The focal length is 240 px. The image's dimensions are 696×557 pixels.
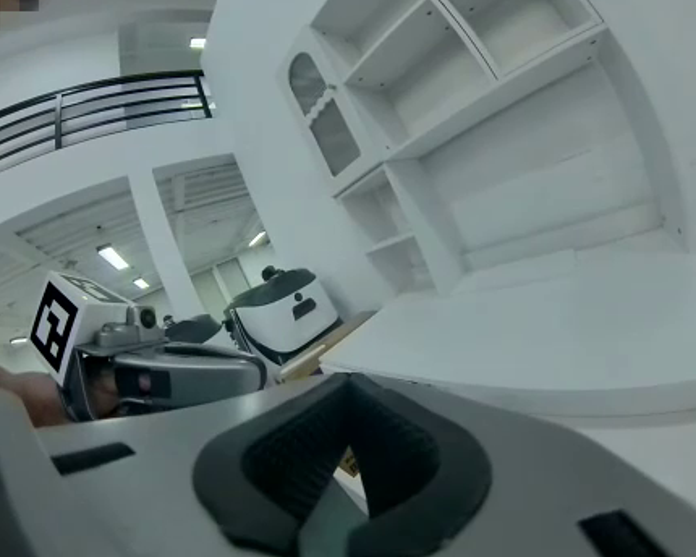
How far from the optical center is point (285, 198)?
1692 mm

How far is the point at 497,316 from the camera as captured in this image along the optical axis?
0.55 meters

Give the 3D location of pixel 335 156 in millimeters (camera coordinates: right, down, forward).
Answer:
(-47, -467, 861)

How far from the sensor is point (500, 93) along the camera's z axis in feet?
1.48

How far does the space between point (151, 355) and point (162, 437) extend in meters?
0.15

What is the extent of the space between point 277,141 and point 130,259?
364.6 centimetres

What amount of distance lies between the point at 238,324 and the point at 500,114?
5.251 ft

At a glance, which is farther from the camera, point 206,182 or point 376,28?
point 206,182

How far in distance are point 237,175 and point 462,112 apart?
290.8 cm

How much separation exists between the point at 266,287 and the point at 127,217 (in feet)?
8.26

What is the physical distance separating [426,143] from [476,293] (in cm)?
51.5

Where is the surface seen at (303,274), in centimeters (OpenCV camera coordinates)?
(-27.5, -2.3, 149.7)

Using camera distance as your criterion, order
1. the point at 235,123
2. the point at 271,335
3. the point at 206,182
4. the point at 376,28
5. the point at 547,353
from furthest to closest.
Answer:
the point at 206,182
the point at 235,123
the point at 271,335
the point at 376,28
the point at 547,353

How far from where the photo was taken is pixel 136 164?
59.25 inches

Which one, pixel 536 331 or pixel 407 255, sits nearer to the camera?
pixel 536 331

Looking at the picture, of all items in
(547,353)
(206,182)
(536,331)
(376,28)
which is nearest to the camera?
(547,353)

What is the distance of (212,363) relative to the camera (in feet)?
0.50

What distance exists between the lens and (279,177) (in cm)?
164.9

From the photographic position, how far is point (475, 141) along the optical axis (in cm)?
70.3

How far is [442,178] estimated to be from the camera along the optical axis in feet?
2.80

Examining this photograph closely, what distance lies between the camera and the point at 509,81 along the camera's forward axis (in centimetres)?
39.6

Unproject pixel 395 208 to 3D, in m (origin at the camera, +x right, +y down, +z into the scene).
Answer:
(0.219, -0.319, 1.067)

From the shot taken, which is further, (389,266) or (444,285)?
(389,266)
